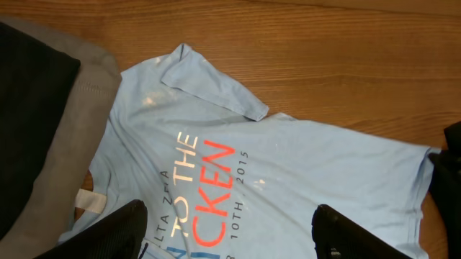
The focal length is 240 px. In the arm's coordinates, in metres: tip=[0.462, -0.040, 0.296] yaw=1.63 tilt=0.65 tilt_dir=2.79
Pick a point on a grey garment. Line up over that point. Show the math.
Grey garment: pixel (42, 221)
Going straight down, the gripper lands at: (175, 173)
Error right in the image ~ -0.159 m
Error up in the image ~ -0.055 m
Image right, in the arm's axes = (cos(yaw), sin(yaw)) = (cos(1.63), sin(1.63)) = (-0.059, 0.998)
Image up, in the arm's axes = (-sin(yaw), cos(yaw)) = (-0.998, -0.059)
Move = error right * image right + error up * image up = -0.159 * (-0.059, 0.998) + (-0.055) * (-0.998, -0.059) = (0.064, -0.155) m
Target = tip + move = (0.462, -0.040) + (0.064, -0.155) = (0.526, -0.195) m
Distance to move = sqrt(0.064**2 + (-0.155)**2) = 0.168 m
Already lined up (within 0.02 m)? 0.168 >= 0.02, so no
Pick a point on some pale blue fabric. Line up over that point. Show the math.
Pale blue fabric: pixel (315, 162)
Going straight down, the gripper lands at: (175, 173)
Error right in the image ~ 0.269 m
Error up in the image ~ 0.019 m
Image right, in the arm's axes = (cos(yaw), sin(yaw)) = (cos(1.63), sin(1.63)) = (-0.059, 0.998)
Image up, in the arm's axes = (-sin(yaw), cos(yaw)) = (-0.998, -0.059)
Move = error right * image right + error up * image up = 0.269 * (-0.059, 0.998) + 0.019 * (-0.998, -0.059) = (-0.035, 0.267) m
Target = tip + move = (0.462, -0.040) + (-0.035, 0.267) = (0.427, 0.227) m
Distance to move = sqrt((-0.035)**2 + 0.267**2) = 0.269 m
Already lined up (within 0.02 m)? 0.269 >= 0.02, so no
